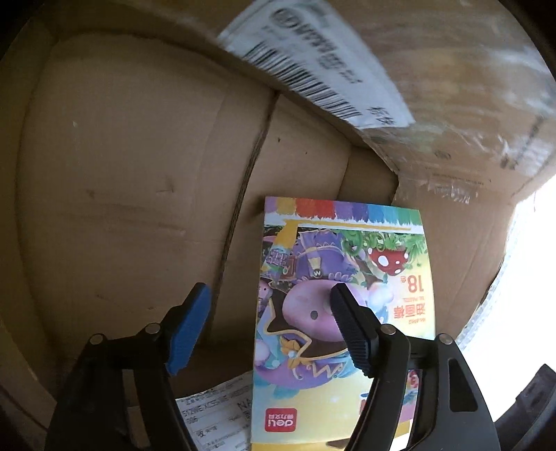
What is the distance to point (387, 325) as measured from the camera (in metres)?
0.073

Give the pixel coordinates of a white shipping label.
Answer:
(320, 59)

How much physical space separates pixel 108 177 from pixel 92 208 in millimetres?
20

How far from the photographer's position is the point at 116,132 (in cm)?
7.8

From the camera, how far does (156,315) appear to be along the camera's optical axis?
0.139 meters

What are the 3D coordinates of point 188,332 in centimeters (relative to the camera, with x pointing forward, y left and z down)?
(7.7, 3.6, 4.2)

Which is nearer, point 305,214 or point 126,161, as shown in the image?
point 126,161

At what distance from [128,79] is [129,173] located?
2.03 inches

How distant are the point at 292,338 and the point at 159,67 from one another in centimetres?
17.2

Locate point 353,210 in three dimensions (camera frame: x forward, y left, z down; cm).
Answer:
(16.0, -6.1, -1.6)

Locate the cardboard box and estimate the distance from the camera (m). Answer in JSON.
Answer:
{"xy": [122, 173], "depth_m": 0.090}

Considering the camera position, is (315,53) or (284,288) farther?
(284,288)

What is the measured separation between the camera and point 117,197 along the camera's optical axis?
9.3 centimetres

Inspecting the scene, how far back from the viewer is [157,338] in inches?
2.49

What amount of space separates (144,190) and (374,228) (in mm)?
159

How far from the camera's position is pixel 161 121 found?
0.299ft

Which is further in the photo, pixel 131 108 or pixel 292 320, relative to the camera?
pixel 292 320

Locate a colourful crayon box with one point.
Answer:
(302, 347)

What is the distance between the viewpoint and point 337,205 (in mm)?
161

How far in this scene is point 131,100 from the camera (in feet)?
0.243
